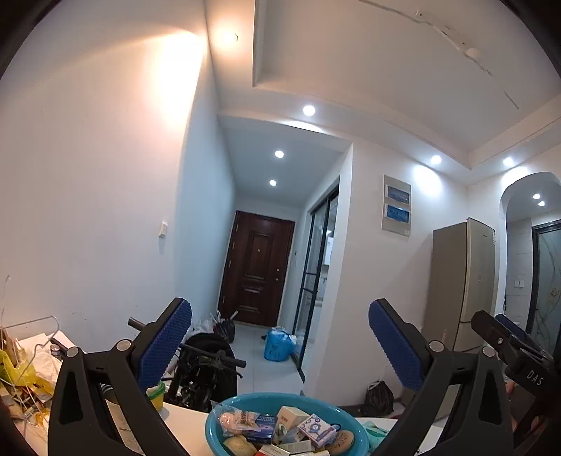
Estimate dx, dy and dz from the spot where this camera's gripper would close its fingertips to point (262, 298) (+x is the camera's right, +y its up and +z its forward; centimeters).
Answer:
(-34.3, -114.6, 391.7)

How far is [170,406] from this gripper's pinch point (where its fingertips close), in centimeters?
58.1

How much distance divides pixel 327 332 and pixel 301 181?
7.088 ft

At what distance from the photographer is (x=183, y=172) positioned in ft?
4.404

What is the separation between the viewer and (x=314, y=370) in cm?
153.4

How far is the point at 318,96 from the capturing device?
4.607ft

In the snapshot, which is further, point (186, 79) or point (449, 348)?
point (449, 348)

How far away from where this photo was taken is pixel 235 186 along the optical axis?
3679 mm

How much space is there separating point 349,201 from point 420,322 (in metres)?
1.304

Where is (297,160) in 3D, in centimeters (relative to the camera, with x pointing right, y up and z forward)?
(20.4, 91.8, 248.4)

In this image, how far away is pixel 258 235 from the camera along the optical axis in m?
4.199

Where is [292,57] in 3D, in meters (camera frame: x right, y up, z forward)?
(0.089, 1.326, 1.185)

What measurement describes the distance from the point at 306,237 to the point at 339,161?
153.2 cm

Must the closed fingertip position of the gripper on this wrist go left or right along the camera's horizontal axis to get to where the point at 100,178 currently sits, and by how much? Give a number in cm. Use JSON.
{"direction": "left", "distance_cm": 65.6}

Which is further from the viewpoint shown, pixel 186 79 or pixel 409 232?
pixel 409 232

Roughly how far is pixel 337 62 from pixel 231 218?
3176 mm

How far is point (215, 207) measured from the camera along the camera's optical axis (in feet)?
8.332

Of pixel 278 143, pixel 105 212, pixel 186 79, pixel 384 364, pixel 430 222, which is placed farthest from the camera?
pixel 278 143

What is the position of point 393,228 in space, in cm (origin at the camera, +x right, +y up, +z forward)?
(96.4, 7.6, 165.1)

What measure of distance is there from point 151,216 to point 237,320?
11.017 feet

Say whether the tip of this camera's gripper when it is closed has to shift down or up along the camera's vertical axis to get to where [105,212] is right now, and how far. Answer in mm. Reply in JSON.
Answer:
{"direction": "up", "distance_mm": 133}

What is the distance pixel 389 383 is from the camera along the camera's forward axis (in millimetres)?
1445

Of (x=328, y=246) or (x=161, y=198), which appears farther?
(x=328, y=246)

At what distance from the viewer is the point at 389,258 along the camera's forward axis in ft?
5.291

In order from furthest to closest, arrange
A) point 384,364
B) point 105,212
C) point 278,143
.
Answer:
point 278,143 → point 384,364 → point 105,212

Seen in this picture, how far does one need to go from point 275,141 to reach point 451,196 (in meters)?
2.064

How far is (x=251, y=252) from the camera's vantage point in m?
4.147
